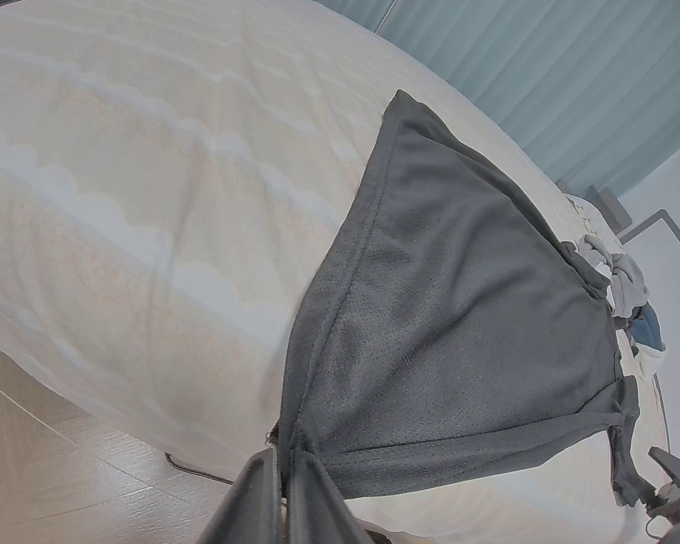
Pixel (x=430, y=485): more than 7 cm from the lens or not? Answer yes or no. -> yes
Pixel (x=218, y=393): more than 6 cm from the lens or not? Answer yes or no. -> yes
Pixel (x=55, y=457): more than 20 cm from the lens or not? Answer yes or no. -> yes
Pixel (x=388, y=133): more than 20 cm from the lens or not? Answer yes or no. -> yes
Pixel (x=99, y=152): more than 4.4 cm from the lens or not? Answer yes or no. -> yes
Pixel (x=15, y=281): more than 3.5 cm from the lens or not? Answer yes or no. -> yes
